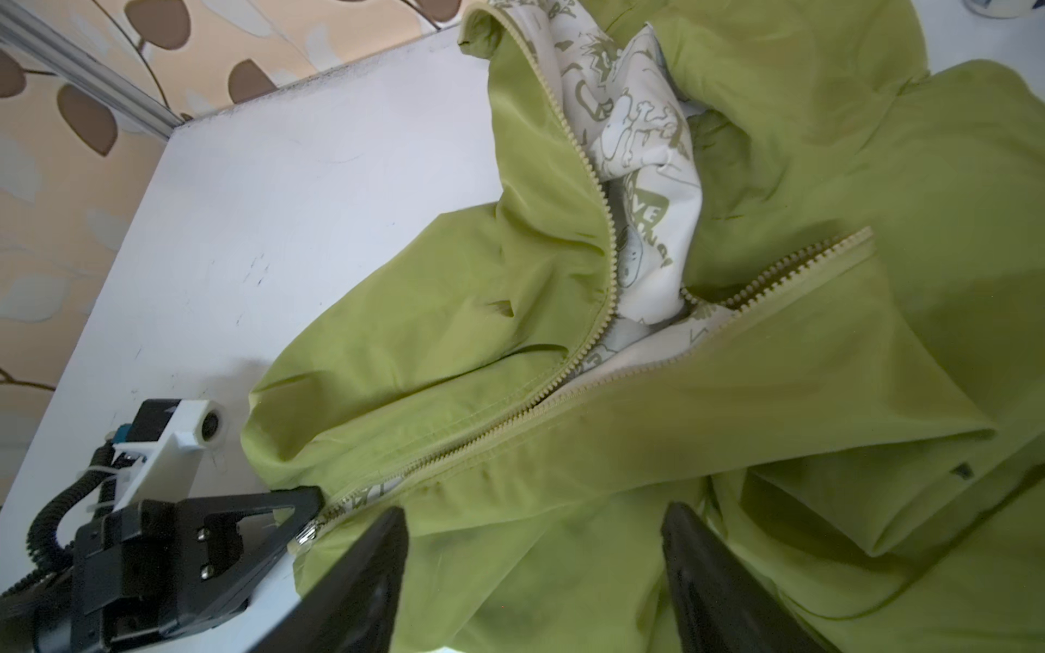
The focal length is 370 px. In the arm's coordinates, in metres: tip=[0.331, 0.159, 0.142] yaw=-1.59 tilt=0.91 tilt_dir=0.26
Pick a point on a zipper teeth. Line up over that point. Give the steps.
Zipper teeth: pixel (335, 511)
Spot straight below the gripper: (603, 502)
Error right in the image ≈ -0.183 m
Error up in the image ≈ -0.007 m
Image right, in the arm's axes = (cos(yaw), sin(yaw)) = (cos(-1.59), sin(-1.59)) = (-0.019, -1.000)
Image up, in the arm's axes = (-sin(yaw), cos(yaw)) = (1.000, -0.019)
Move = error right × image right + error up × image up = -0.183 × (-0.019, -1.000) + (-0.007) × (1.000, -0.019) = (-0.004, 0.183) m
Target = tip + move = (0.331, 0.159) + (-0.004, 0.183) = (0.327, 0.342) m
Distance to move = √((-0.004)² + 0.183²) = 0.183 m
Lined up before the move (within 0.02 m)? 0.183 ≥ 0.02, so no
